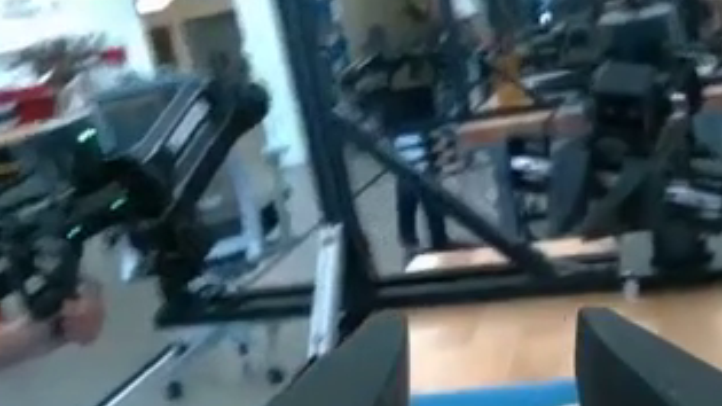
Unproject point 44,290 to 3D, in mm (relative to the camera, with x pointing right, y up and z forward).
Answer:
(-287, -80, 706)

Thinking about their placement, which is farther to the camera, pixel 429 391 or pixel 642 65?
pixel 429 391

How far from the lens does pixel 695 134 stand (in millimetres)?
619

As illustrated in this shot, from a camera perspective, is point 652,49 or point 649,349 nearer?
point 649,349

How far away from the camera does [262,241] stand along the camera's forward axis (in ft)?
9.35

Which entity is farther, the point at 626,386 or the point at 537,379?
the point at 537,379

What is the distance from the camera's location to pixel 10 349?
705 mm

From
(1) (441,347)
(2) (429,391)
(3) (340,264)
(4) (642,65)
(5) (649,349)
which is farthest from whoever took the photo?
(3) (340,264)

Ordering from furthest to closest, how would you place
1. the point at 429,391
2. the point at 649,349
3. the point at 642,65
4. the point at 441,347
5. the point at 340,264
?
the point at 340,264 → the point at 441,347 → the point at 429,391 → the point at 642,65 → the point at 649,349

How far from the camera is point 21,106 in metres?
3.69

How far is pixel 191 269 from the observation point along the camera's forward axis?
94.9 cm

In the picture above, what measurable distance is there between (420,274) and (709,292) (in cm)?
33.8

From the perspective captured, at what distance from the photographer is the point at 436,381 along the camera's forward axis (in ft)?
2.18

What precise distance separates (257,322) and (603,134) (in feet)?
1.69

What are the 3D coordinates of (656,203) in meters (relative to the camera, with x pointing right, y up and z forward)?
(0.230, 0.000, 0.557)

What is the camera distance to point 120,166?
2.814 ft

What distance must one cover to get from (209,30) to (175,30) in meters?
0.20

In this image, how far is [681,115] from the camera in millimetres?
585

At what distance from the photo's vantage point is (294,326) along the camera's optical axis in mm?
889

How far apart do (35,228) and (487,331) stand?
0.45 meters

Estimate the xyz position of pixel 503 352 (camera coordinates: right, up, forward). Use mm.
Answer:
(136, -141, 689)

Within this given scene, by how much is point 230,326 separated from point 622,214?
1.843 ft

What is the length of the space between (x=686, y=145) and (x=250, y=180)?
245.5 centimetres
